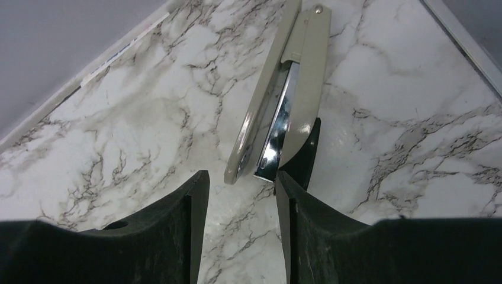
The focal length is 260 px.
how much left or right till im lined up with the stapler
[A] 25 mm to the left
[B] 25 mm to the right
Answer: [B]
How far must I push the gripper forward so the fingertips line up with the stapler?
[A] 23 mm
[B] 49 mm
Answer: [B]
